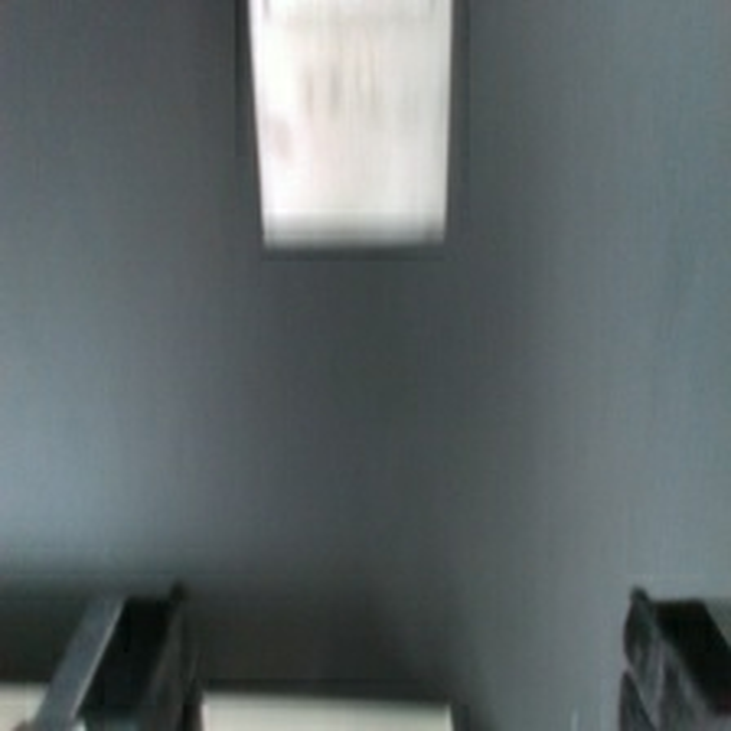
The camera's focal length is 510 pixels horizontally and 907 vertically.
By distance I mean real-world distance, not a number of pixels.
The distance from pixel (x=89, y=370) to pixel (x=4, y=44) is 1.7 inches.
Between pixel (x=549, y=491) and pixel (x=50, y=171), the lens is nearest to pixel (x=50, y=171).
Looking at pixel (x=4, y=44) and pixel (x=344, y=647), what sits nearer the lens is pixel (x=4, y=44).
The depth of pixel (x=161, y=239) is 4.6 inches.
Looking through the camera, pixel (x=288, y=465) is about 5.3 inches away.
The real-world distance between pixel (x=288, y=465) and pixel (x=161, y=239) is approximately 1.7 inches.
